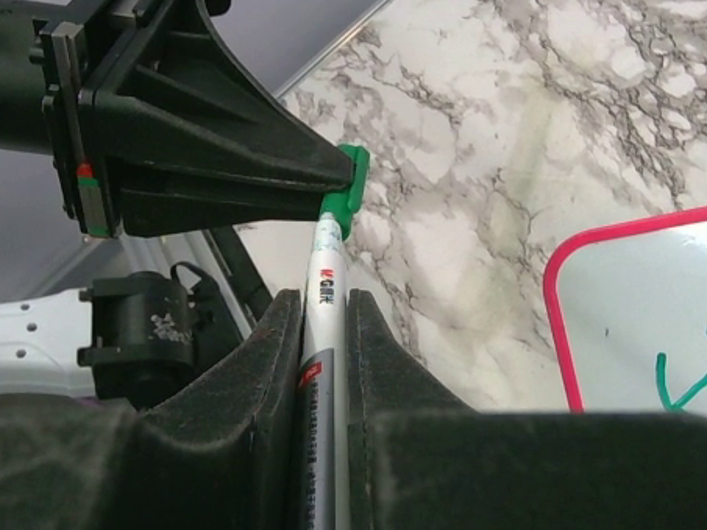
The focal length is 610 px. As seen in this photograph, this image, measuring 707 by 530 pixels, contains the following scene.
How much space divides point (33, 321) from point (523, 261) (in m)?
0.34

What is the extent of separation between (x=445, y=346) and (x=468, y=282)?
0.170 feet

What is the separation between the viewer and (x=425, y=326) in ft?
1.55

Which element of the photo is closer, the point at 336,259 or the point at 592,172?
the point at 336,259

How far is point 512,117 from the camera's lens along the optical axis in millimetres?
504

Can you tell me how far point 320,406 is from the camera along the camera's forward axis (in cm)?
9.6

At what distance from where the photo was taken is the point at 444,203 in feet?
1.66

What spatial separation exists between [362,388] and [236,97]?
0.16m

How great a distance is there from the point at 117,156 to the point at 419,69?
17.05 inches

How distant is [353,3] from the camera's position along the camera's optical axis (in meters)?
0.67

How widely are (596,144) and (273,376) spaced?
431 mm

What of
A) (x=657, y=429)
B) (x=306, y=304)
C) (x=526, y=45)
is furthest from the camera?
(x=526, y=45)

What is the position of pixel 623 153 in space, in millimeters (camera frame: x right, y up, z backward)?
(201, 83, -449)

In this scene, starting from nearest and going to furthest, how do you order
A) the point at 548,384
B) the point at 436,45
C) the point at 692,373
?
the point at 692,373, the point at 548,384, the point at 436,45

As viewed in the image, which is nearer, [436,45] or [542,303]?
[542,303]

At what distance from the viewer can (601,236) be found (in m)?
0.27

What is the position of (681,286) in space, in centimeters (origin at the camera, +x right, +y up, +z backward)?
(13.8, -0.9, -25.6)

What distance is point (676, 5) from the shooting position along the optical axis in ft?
1.55

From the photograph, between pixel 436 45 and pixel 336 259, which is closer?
pixel 336 259

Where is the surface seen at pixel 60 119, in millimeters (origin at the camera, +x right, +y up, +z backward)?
(-90, 45, -184)

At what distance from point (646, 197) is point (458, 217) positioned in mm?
140

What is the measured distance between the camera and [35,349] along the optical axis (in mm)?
399

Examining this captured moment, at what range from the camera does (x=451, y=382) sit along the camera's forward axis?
1.468ft
